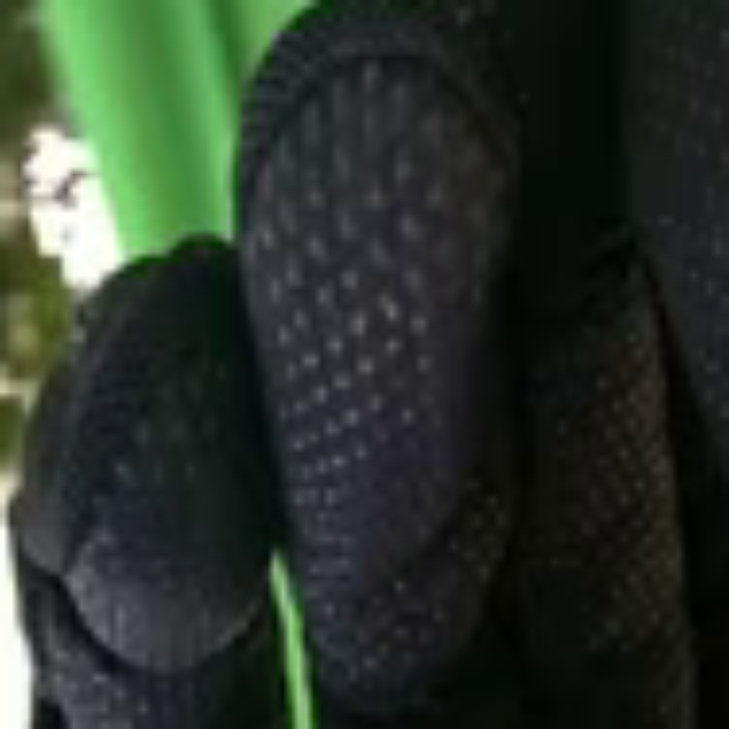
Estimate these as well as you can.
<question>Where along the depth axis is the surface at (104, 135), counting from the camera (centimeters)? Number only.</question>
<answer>136.5</answer>
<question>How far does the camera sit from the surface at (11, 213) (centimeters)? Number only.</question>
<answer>273.8</answer>
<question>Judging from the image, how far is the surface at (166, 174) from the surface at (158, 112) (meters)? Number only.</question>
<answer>0.051</answer>
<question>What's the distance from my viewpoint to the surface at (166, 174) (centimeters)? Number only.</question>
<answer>136.3</answer>
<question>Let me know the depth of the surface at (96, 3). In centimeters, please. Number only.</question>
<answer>133.8</answer>
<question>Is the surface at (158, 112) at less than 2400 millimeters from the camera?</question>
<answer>Yes</answer>
